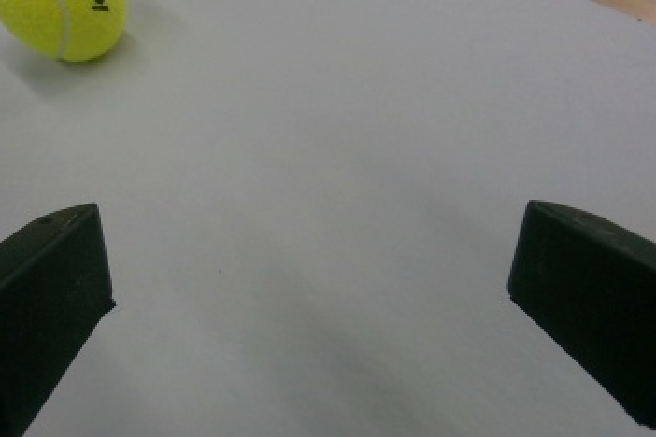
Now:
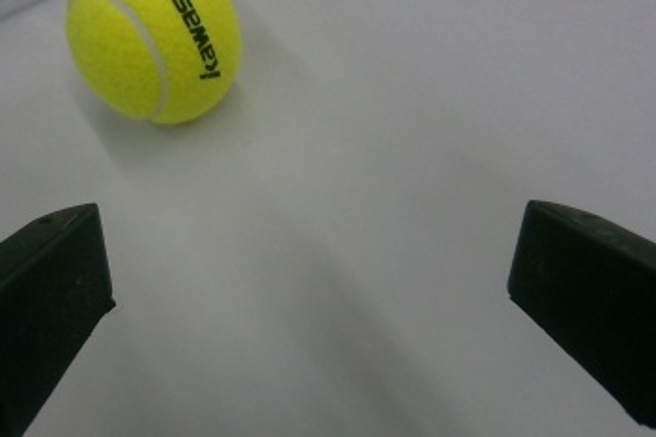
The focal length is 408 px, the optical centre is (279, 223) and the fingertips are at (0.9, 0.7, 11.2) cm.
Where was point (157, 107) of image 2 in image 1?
[63, 37]
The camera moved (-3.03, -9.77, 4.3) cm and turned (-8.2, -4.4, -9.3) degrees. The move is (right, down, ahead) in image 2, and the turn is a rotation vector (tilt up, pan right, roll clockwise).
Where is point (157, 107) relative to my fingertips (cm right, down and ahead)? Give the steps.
In image 1: (63, 37)
Lens distortion: small
Corrected for the turn = (63, 37) rotated by (8.2, 4.4, 9.3) degrees = (124, -63)
Shift in y = -63 - 107 = -170 px
Pixels from centre = -63 - 223 = -286 px
Depth = (focal length · move down - pixels from centre · move ahead) / shift = (408 · (-9.77) - (-286) · 4.3) / (-170) = (-3986.16 - (-1229.8)) / (-170) = -2756.36 / (-170) = 16.2 cm
Right of the camera = (x - centre x) · depth / focal length = (157 - 279) · 16.2 / 408 = -4.8 cm
Down from the camera = (y - centre y) · depth / focal length = (107 - 223) · 16.2 / 408 = -4.6 cm
Offset = (right, down, depth) - fingertips = (-4.8, -4.6, 16.2) - (0.9, 0.7, 11.2) = (-5.7, -5.3, 5.0) cm
Is that point where the fingertips would close? no
